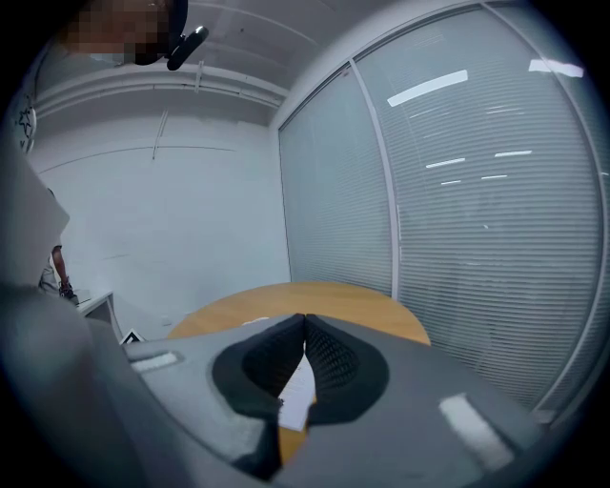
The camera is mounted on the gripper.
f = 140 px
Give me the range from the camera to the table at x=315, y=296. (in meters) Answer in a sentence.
The range from the camera to the table at x=315, y=296 is 0.748 meters.
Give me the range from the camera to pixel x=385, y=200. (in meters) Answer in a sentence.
The range from the camera to pixel x=385, y=200 is 0.710 meters.
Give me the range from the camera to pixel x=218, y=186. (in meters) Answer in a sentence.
The range from the camera to pixel x=218, y=186 is 1.336 meters.
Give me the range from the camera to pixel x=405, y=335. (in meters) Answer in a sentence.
The range from the camera to pixel x=405, y=335 is 0.357 meters.
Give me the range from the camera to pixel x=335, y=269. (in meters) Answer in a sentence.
The range from the camera to pixel x=335, y=269 is 1.054 meters.
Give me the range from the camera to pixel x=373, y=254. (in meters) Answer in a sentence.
The range from the camera to pixel x=373, y=254 is 0.803 meters.
